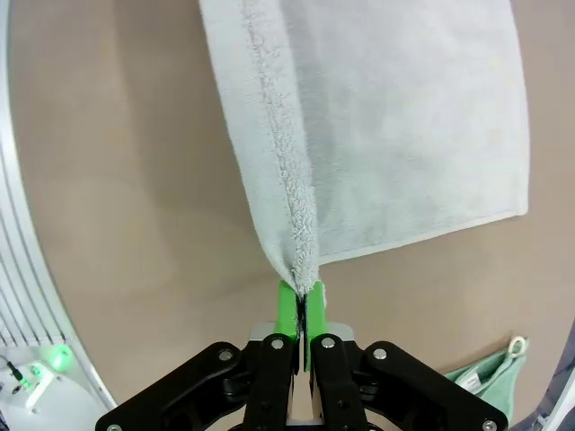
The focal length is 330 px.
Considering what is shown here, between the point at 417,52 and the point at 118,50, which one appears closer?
the point at 118,50

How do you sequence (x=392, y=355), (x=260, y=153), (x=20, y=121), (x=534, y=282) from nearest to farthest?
(x=392, y=355) < (x=260, y=153) < (x=20, y=121) < (x=534, y=282)

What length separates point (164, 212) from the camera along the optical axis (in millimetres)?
216

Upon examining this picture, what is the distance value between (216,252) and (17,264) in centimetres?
33.9

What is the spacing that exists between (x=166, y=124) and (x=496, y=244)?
0.972 feet

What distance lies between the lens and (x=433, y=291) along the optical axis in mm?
266

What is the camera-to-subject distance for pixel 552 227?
273mm

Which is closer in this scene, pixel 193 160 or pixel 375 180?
pixel 193 160

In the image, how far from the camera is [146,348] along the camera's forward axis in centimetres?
24.4

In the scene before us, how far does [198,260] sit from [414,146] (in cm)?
18.0

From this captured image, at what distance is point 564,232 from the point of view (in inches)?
10.98

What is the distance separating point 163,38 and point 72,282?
0.644 ft

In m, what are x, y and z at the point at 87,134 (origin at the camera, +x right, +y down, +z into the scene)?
(-0.140, -0.060, 0.192)

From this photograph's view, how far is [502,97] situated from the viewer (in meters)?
0.225

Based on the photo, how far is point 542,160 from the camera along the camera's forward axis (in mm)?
248

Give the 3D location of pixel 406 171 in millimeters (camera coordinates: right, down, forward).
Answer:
(88, -37, 232)

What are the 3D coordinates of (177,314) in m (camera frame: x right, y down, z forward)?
(-0.087, 0.073, 0.238)

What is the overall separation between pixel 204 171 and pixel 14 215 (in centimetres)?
31.9

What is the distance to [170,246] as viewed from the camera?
0.731ft

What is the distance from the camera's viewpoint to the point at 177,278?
0.230 metres

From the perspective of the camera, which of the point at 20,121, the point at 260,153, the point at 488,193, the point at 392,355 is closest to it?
the point at 392,355

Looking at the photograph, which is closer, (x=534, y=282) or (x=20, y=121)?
(x=20, y=121)

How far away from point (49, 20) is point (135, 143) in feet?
0.422
